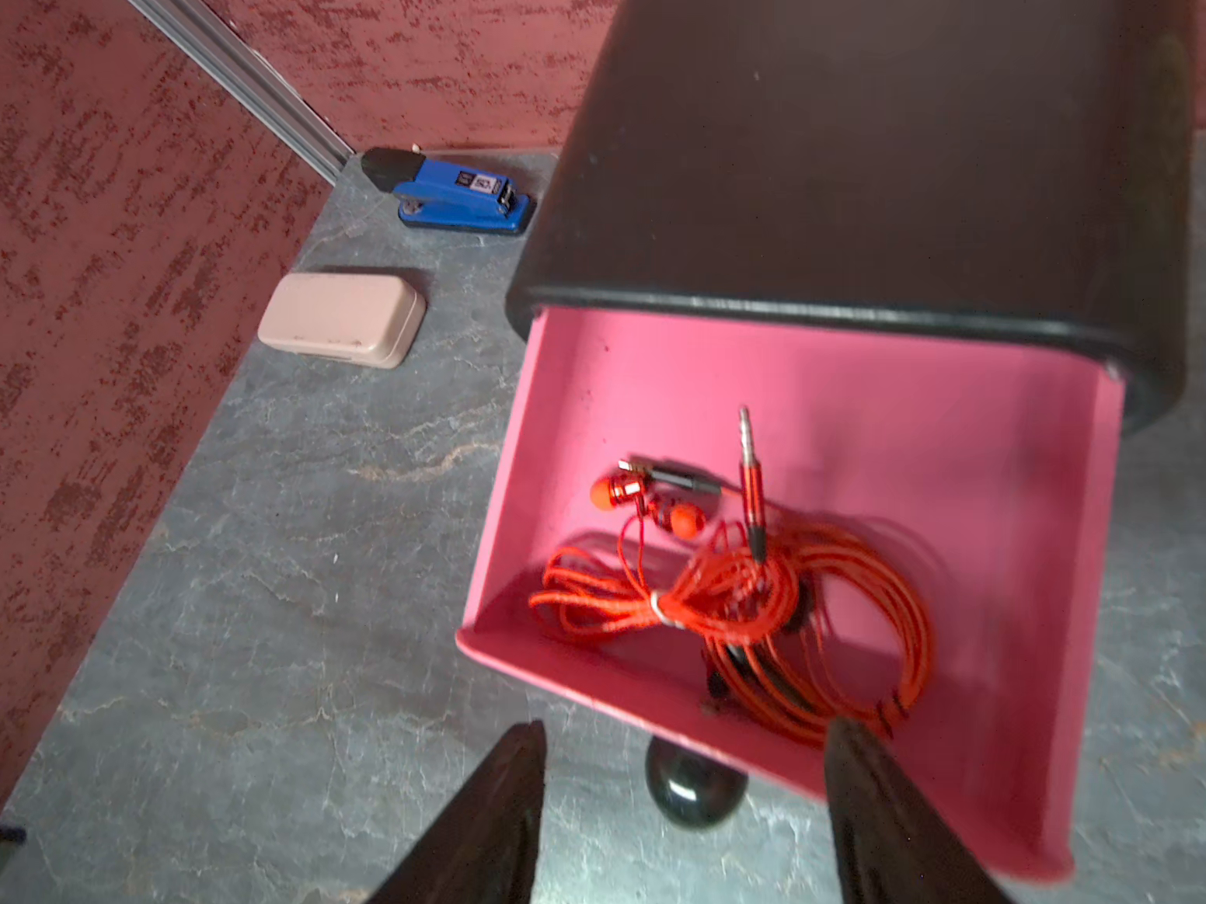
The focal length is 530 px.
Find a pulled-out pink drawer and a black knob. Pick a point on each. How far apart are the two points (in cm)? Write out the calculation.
Pulled-out pink drawer: at (948, 441), depth: about 16.0 cm
Black knob: at (695, 787), depth: about 14.3 cm
Difference in the image plane: about 11.8 cm
Depth difference = 16.0 - 14.3 = 1.7 cm
Distance = sqrt(difference in the image plane^2 + depth difference^2) = sqrt(11.8^2 + 1.7^2) = 11.9 cm
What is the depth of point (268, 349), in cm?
51.6
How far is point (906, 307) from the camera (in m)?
0.123
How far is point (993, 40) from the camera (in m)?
0.137
